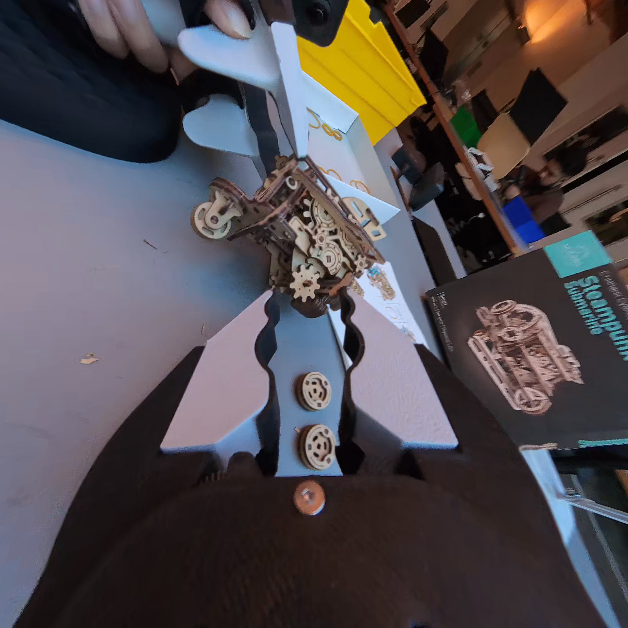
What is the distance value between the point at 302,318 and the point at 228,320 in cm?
6.3

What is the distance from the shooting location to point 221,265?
0.186 metres

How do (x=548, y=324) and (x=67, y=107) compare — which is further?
(x=548, y=324)

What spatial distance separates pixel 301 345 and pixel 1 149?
19.5cm

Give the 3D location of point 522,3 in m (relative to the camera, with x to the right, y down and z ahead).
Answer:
(3.668, -5.449, 4.628)

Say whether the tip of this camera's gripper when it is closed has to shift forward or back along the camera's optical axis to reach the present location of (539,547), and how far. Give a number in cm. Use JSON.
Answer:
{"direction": "back", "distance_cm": 10.6}

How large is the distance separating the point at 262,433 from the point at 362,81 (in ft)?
1.523

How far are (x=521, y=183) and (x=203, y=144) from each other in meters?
2.351

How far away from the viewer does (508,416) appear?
278mm

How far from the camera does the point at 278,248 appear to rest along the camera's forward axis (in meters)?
0.160

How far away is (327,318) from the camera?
0.765 feet

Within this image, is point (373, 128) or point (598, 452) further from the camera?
point (598, 452)

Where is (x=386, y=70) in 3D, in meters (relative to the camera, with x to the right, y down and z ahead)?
(0.097, -0.328, 0.355)

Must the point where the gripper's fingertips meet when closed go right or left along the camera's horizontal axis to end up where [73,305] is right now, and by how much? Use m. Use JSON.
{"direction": "left", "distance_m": 0.113}

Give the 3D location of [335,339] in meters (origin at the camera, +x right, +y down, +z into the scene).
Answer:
(0.018, 0.022, 0.228)

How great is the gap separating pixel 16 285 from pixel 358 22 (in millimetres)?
638

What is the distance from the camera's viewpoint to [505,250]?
1.682 metres

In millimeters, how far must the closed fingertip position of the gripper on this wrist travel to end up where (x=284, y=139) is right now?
247

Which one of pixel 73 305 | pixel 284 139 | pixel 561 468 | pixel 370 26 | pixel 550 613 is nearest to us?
pixel 550 613

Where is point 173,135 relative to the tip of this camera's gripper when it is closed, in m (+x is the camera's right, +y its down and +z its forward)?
(-0.100, -0.116, 0.037)

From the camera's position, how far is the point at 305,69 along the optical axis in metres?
0.335

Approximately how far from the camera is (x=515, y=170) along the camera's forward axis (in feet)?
6.195

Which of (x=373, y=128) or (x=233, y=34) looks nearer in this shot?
(x=233, y=34)

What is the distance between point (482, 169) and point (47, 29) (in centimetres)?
218.1

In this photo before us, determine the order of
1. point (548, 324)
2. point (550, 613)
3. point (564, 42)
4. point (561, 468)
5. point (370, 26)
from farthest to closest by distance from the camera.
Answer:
point (564, 42) > point (561, 468) > point (370, 26) > point (548, 324) > point (550, 613)

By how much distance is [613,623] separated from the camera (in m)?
0.348

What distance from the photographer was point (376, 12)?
2.680 metres
